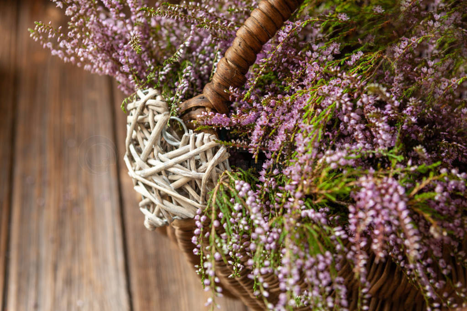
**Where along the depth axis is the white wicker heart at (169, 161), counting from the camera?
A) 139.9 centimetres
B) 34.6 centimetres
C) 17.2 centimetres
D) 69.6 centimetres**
B

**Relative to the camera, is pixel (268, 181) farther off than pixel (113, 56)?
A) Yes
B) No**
B

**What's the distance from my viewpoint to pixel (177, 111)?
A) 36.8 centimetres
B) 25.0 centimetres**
A

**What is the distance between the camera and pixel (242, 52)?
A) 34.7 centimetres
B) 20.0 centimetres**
A

